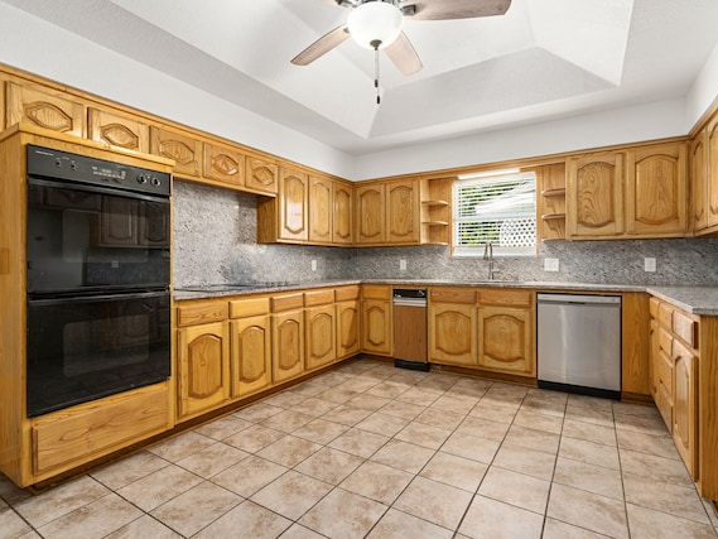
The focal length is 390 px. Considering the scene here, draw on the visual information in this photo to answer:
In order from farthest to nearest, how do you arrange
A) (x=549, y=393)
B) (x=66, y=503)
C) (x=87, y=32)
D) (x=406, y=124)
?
(x=406, y=124), (x=549, y=393), (x=87, y=32), (x=66, y=503)

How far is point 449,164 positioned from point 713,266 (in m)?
2.53

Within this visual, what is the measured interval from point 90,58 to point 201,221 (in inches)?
53.8

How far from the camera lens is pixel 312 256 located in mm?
4712

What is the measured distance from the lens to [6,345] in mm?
1962

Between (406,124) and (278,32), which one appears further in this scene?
(406,124)

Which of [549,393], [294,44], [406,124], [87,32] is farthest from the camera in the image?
[406,124]

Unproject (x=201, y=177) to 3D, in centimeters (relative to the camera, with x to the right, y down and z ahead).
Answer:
(-126, -73, 312)

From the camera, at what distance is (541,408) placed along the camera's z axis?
2.98 metres

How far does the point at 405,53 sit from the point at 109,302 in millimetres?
2189

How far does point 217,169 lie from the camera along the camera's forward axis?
3.24 metres

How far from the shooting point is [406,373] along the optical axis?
158 inches

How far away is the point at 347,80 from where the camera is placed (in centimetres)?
350

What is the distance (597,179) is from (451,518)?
317 cm

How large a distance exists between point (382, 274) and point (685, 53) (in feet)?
11.3

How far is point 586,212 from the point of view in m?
3.56

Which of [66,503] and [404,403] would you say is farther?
[404,403]

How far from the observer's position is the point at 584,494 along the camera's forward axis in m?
1.86

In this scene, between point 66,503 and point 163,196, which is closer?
point 66,503

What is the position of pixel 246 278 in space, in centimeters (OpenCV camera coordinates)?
(-111, 9, 386)

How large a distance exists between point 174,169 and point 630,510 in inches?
133

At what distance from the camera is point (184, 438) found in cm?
252

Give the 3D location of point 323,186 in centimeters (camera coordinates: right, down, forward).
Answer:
(-41, -96, 449)
